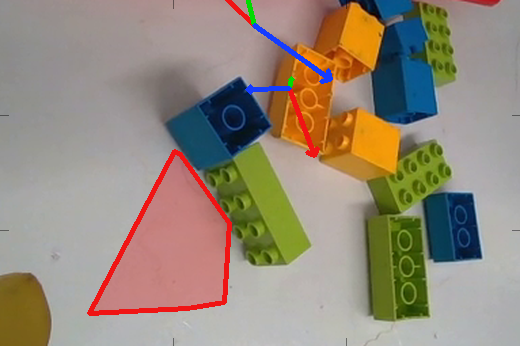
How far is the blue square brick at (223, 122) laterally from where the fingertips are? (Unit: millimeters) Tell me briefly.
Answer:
42 millimetres to the left.
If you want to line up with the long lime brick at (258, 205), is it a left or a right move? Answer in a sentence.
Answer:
The answer is left.
